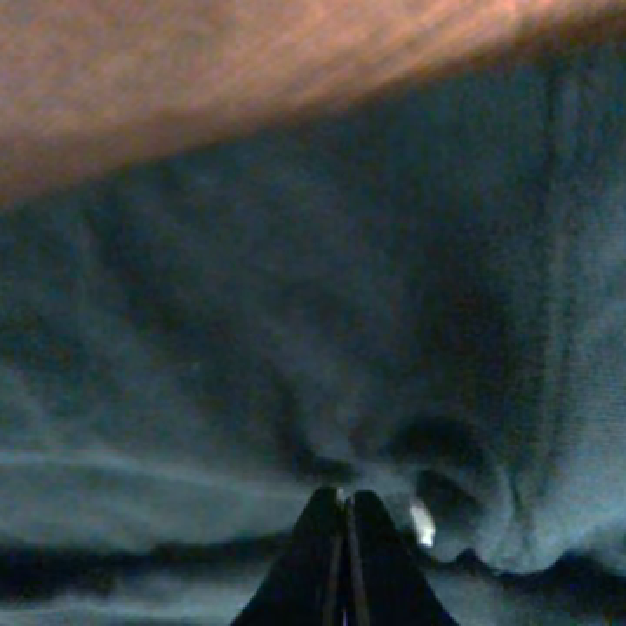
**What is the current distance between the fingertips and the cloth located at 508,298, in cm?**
about 4.7 cm

